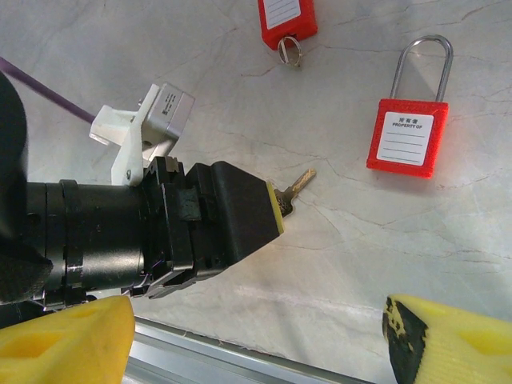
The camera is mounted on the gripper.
**Which way should the camera pan to bring the padlock @ (408,136) to the middle of the frame: left or right?**
right

**If x increases rightward in the image, is the image x of the padlock @ (408,136) minus the image x of the red tag @ (286,16) positive or negative?**
positive

